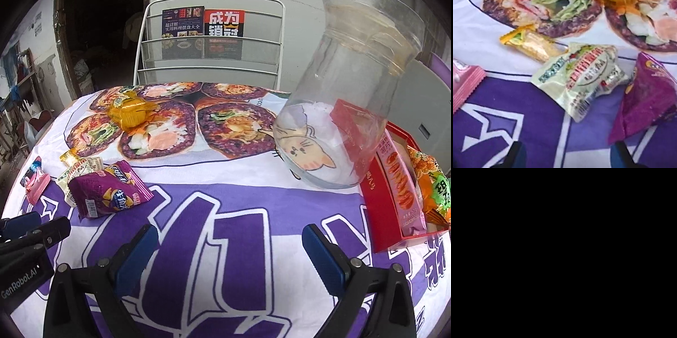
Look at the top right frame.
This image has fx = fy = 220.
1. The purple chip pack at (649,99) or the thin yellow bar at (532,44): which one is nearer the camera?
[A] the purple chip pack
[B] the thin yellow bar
A
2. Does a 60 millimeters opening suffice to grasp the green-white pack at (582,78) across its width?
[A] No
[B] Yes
B
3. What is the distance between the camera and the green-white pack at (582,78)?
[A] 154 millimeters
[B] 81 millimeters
A
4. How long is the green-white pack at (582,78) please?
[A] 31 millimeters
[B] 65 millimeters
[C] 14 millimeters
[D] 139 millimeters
B
